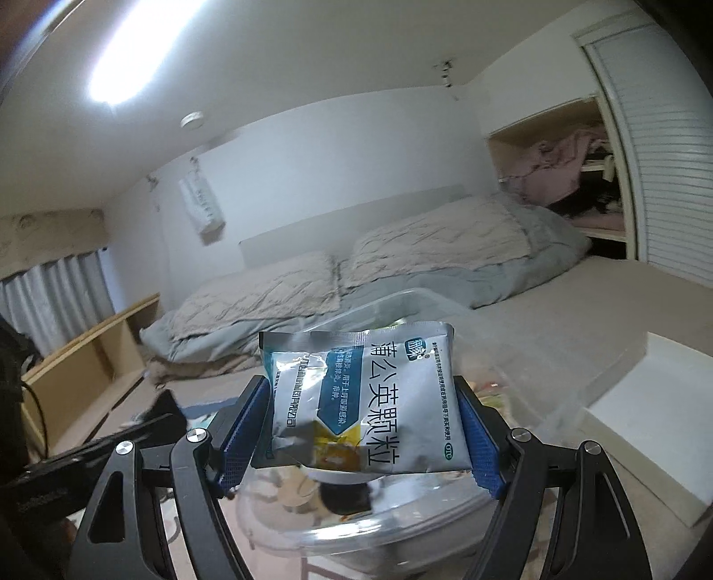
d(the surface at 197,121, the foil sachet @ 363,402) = 119.2 cm
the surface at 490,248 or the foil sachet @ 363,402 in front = the foil sachet @ 363,402
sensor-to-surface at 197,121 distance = 75.6 cm
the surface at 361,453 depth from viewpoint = 8.4 cm
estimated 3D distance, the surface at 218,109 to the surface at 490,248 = 118.5 cm
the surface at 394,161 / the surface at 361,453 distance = 135.5 cm
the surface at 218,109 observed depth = 79.3 cm
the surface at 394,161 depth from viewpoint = 119.5 cm
